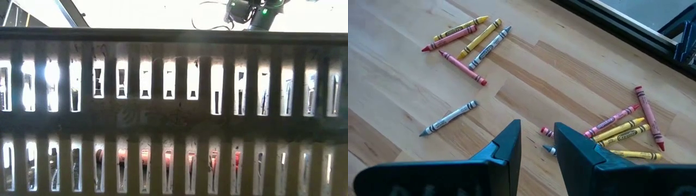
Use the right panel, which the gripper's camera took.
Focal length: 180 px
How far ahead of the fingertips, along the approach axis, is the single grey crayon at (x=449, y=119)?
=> 12.6 cm
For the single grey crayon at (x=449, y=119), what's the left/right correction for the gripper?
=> left by 11.8 cm
